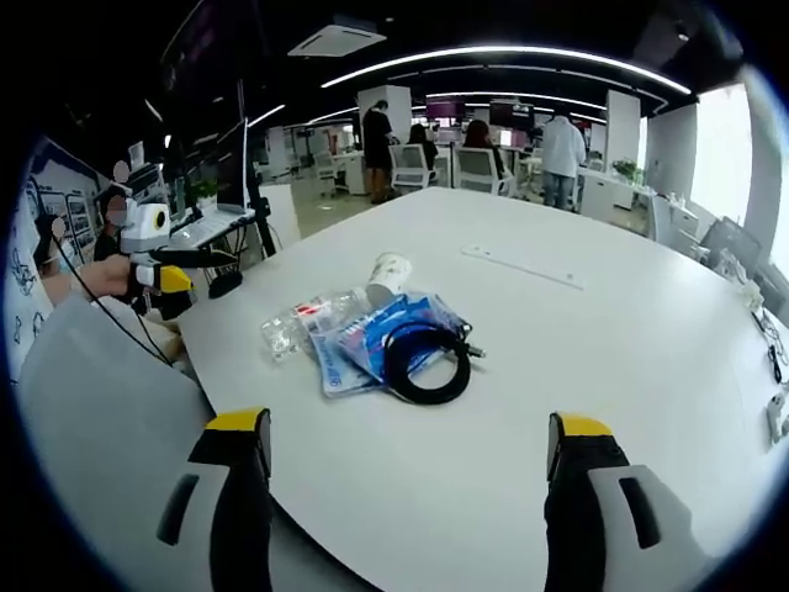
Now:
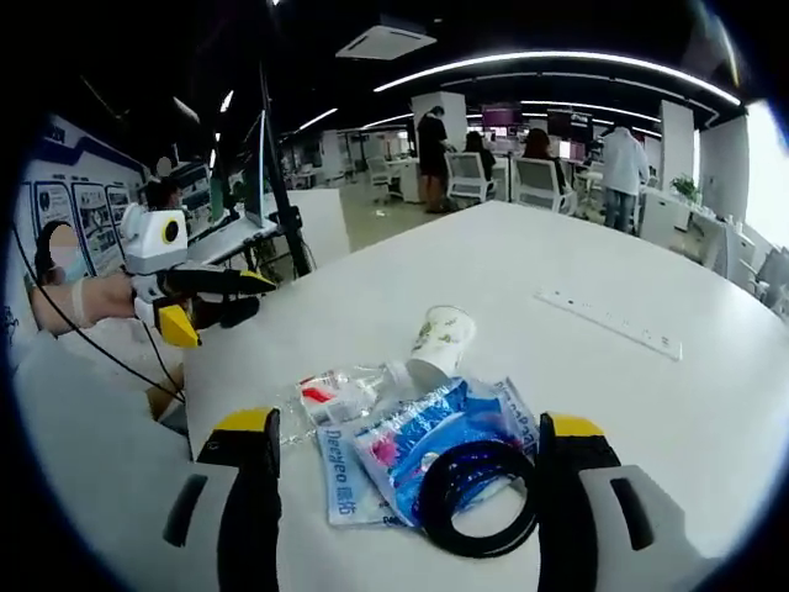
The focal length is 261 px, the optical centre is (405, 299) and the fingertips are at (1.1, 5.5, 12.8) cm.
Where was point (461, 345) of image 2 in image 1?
[402, 276]
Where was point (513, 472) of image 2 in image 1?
[445, 346]
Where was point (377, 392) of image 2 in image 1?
[347, 311]
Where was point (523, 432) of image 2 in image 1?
[448, 322]
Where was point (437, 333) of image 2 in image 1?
[384, 268]
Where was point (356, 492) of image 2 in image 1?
[341, 371]
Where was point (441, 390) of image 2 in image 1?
[390, 303]
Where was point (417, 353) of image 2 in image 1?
[372, 281]
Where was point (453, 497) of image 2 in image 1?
[406, 361]
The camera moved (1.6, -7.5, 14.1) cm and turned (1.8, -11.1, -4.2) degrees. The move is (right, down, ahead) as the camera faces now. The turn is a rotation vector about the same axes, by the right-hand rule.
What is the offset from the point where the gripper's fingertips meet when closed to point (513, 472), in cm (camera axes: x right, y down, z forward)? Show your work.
Match in image 1: (445, 346)
Lens distortion: too large to triangulate
Depth ≈ 18.0 cm
Right of the camera ≈ 9.6 cm
Down from the camera ≈ 15.4 cm
Offset = (right, down, depth) − fingertips = (9.6, 15.4, 18.0) − (1.1, 5.5, 12.8) = (8.5, 9.9, 5.2) cm
Between the fingers? no
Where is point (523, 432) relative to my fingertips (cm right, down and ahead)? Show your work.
Match in image 1: (448, 322)
Lens distortion: too large to triangulate
Depth ≈ 20.1 cm
Right of the camera ≈ 10.9 cm
Down from the camera ≈ 12.3 cm
Offset = (right, down, depth) − fingertips = (10.9, 12.3, 20.1) − (1.1, 5.5, 12.8) = (9.8, 6.8, 7.3) cm
Between the fingers? no
